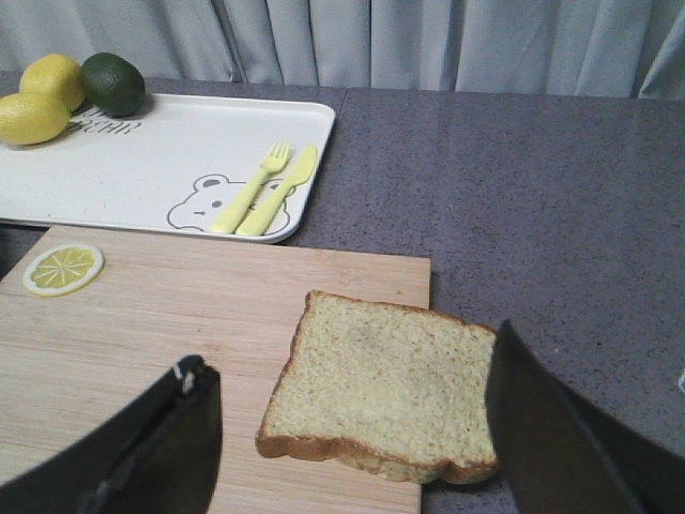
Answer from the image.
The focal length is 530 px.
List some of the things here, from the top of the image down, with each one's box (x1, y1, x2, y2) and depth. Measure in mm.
1. yellow lemon: [19, 54, 85, 111], 615 mm
2. yellow lemon: [0, 93, 71, 145], 569 mm
3. white tray: [0, 94, 335, 243], 563 mm
4. yellow fork: [210, 142, 290, 233], 480 mm
5. yellow knife: [235, 145, 317, 236], 477 mm
6. wooden cutting board: [0, 226, 430, 514], 356 mm
7. lemon slice: [24, 243, 104, 297], 421 mm
8. bread slice: [256, 291, 499, 484], 317 mm

